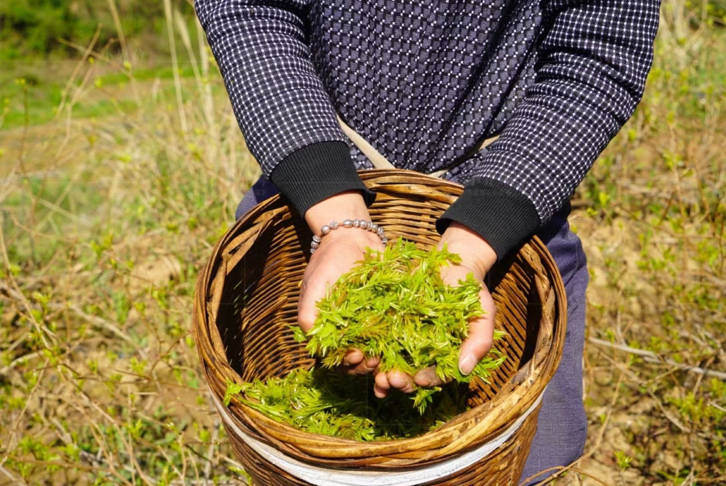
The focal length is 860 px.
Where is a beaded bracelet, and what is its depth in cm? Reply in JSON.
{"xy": [348, 225], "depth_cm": 87.8}
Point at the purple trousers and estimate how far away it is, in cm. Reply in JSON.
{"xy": [566, 377], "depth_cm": 92.1}
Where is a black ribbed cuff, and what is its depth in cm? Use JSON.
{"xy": [318, 175], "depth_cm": 87.8}
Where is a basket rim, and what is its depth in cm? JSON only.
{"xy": [396, 447], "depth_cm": 70.0}
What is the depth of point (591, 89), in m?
0.86
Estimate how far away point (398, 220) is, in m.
0.99
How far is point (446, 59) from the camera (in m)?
0.90
